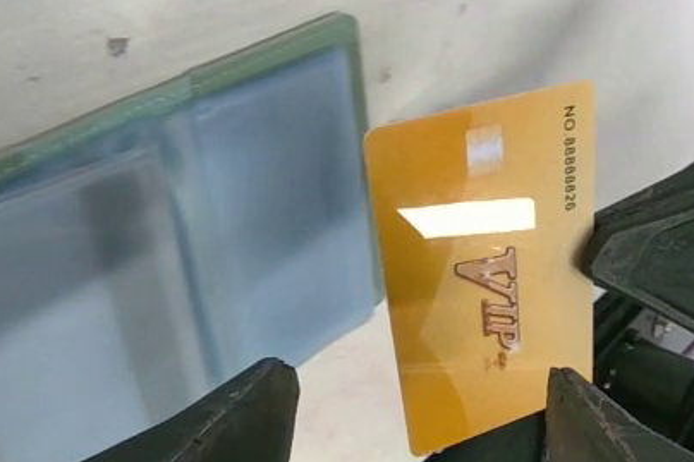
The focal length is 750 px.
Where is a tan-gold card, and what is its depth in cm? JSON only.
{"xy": [480, 169], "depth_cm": 16.5}
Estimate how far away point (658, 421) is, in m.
0.490
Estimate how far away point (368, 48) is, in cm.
23.0
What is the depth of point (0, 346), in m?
0.166
